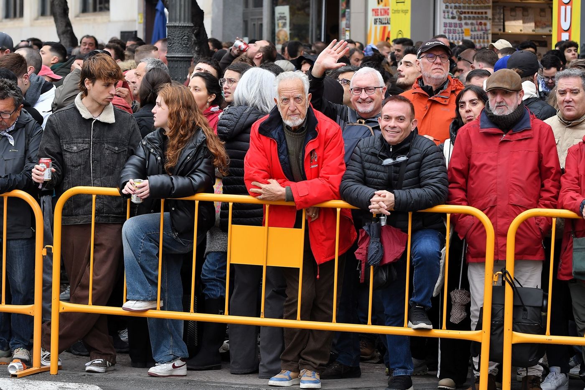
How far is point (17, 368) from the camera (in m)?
11.992
